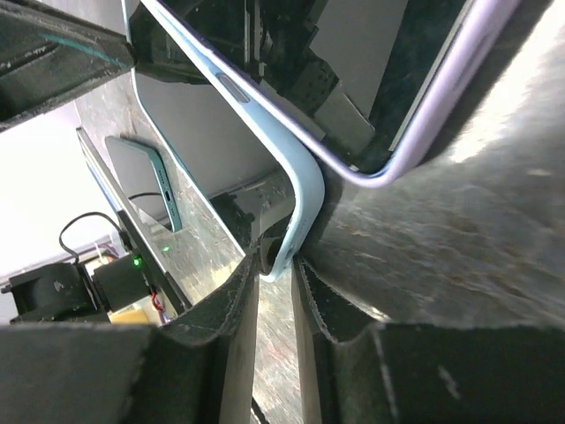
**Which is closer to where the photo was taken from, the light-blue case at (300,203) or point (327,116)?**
Pretty sure it's point (327,116).

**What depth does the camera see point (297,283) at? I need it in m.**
Its depth is about 0.110 meters.

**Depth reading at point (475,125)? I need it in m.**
I'd estimate 0.073 meters.

